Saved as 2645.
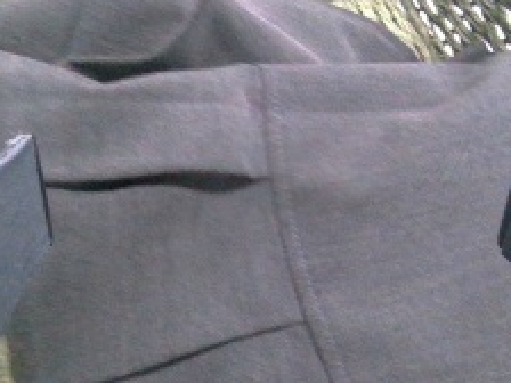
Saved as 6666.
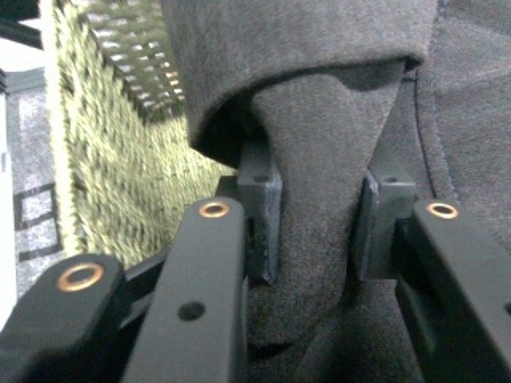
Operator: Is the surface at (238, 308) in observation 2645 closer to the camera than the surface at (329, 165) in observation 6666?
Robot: no
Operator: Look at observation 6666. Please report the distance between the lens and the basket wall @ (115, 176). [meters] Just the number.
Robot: 0.193
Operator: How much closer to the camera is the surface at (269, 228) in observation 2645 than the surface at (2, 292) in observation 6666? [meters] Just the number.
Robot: 0.720
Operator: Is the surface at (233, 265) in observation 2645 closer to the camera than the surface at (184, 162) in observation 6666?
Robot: yes
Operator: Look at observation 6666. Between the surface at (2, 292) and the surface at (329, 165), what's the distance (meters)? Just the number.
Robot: 1.045
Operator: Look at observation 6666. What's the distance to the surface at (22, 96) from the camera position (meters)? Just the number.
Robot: 1.077
